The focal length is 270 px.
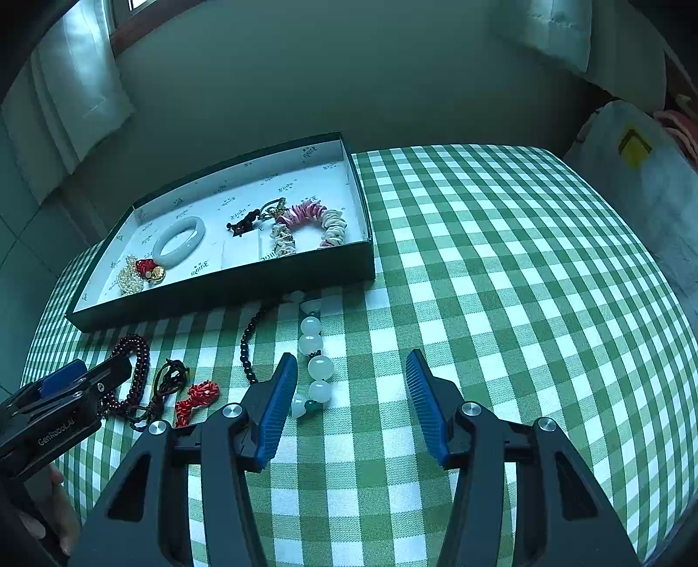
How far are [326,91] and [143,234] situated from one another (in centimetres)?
41.2

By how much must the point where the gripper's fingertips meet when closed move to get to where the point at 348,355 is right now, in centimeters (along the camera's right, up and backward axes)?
(-0.5, 0.2, -1.5)

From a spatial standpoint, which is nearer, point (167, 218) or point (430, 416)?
point (430, 416)

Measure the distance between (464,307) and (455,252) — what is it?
0.158ft

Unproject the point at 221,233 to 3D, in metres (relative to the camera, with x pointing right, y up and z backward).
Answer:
(-0.131, 0.057, -0.235)

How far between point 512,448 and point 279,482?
0.106 m

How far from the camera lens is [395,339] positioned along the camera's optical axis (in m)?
0.146

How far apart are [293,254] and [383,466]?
12.0 centimetres

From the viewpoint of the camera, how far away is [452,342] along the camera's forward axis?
0.460 feet

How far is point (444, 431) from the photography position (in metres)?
0.071

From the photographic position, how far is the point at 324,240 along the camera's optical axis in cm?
18.6

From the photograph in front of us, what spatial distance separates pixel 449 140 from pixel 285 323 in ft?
1.846

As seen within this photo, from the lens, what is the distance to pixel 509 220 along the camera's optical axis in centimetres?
19.8

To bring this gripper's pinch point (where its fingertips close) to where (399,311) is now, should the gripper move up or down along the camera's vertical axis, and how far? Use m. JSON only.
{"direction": "up", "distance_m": 0.025}

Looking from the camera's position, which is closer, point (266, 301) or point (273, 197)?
point (266, 301)

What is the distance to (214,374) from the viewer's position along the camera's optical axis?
0.473 feet

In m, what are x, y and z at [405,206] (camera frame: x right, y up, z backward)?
(0.045, 0.074, -0.222)

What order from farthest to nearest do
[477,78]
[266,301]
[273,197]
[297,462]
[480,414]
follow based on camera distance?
[477,78], [273,197], [266,301], [297,462], [480,414]

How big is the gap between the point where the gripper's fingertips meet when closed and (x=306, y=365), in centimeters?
3.2

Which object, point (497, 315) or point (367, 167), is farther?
point (367, 167)

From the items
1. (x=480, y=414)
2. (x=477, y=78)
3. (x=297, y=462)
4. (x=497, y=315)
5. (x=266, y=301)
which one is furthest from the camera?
(x=477, y=78)

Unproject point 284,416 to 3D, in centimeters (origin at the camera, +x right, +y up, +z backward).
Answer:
(-2.7, -4.7, -9.1)

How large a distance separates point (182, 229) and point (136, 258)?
0.215ft

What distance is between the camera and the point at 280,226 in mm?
198

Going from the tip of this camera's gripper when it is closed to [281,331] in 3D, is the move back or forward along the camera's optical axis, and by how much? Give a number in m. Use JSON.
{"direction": "forward", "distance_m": 0.030}

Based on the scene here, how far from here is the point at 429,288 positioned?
0.165 metres

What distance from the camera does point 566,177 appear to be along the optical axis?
242mm
